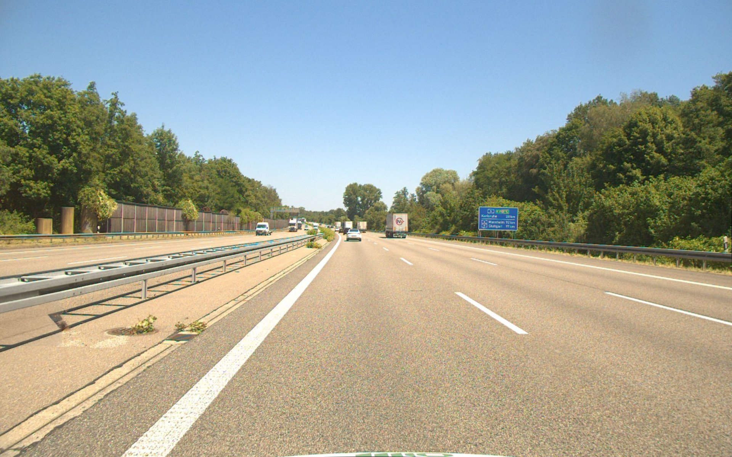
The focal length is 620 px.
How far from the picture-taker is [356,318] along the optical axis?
10479 millimetres

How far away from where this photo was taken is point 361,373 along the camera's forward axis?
6.54m

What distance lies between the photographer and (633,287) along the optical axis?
16.0m

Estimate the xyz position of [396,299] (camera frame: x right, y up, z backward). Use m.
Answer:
(0.54, -1.56, -13.39)

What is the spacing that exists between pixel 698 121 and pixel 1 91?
66.6 m

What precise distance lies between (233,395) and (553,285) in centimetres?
1283

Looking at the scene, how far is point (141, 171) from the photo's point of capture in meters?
71.6

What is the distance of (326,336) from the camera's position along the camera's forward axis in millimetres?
8804

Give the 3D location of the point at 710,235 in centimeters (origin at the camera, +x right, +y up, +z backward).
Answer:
(1615, -49, -2936)

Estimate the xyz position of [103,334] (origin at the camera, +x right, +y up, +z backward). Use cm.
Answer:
(-381, -149, -875)

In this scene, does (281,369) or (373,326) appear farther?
(373,326)

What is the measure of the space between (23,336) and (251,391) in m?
4.39

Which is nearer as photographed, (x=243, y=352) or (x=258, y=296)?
(x=243, y=352)

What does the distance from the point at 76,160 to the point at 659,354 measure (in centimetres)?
5539

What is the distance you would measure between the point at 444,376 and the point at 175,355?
3.25 metres

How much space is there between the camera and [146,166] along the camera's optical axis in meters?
76.3

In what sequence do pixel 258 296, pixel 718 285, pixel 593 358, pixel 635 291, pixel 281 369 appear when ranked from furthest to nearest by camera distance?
1. pixel 718 285
2. pixel 635 291
3. pixel 258 296
4. pixel 593 358
5. pixel 281 369

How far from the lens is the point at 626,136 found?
244 feet

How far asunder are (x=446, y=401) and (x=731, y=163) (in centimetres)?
2959

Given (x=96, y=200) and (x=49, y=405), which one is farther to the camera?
(x=96, y=200)

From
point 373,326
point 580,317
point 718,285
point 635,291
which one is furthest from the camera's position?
point 718,285

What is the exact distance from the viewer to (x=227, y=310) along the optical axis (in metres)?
11.7

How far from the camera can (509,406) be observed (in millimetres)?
5379
